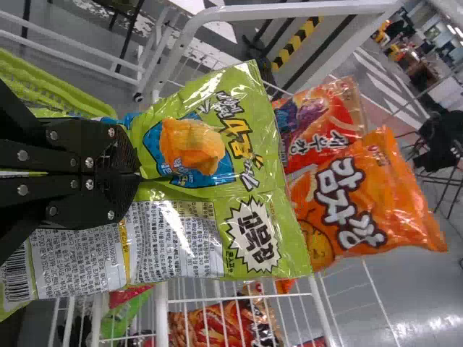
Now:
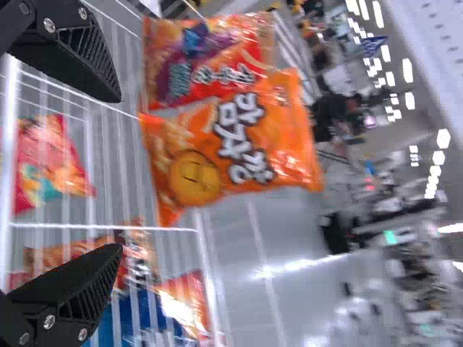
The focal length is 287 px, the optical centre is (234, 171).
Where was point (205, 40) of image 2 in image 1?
[295, 116]
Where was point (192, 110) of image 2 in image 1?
[292, 181]
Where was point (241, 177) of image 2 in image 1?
[351, 242]
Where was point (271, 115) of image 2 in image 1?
[371, 176]
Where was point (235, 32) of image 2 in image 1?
[321, 102]
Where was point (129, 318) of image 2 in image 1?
out of view
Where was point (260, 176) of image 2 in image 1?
[370, 239]
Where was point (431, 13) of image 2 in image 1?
out of view
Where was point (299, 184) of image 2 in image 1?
[414, 245]
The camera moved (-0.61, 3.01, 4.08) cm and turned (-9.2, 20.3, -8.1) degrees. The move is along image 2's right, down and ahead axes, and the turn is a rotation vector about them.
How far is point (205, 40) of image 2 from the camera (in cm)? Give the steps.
Same point in image 1: (295, 116)
Lens distortion: small
With the camera's turn undone = (295, 116) rotated by (9.2, -20.3, 8.1) degrees = (203, 70)
Parallax in y = 70 − 40 = 30 px
Pixels from centre = 70 − 171 = -101 px
Depth = (focal length × move down − pixels from centre × move ahead) / parallax = (287 × 3.01 − (-101) × 4.08) / 30 = (863.87 − (-412.08)) / 30 = 1275.95 / 30 = 42.5 cm
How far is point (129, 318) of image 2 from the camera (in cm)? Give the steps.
Same point in image 1: out of view, so can't triangulate
Depth by eye ≈ 37.0 cm
